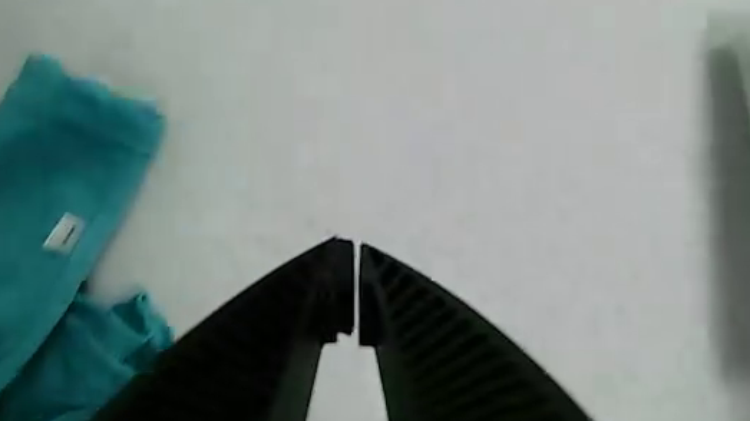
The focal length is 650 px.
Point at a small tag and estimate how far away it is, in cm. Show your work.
Pixel: (65, 234)
Edge pixels: (54, 251), (75, 217)
Apparent size = √((75 - 54)² + (251 - 217)²) = 40 px
Real size ≈ 1.5 cm
Depth = focal length · real size / apparent size = 650 · 1.5 / 40 = 24.4 cm
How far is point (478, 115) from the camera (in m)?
0.237
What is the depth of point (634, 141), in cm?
23.5
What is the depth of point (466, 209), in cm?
24.6
